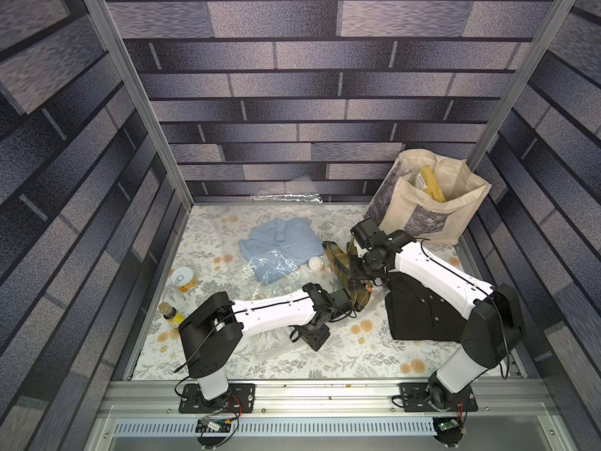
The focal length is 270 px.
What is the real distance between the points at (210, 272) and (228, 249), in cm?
11.7
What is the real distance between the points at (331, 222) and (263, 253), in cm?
32.6
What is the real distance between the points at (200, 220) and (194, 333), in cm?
77.4
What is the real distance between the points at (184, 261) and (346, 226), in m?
0.660
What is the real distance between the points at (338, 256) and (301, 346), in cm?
30.3
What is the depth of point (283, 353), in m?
0.823
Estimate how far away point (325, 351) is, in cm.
83.7
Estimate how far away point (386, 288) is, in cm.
92.9
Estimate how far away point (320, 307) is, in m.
0.582
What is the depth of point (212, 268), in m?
1.026
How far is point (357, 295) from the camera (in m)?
0.817
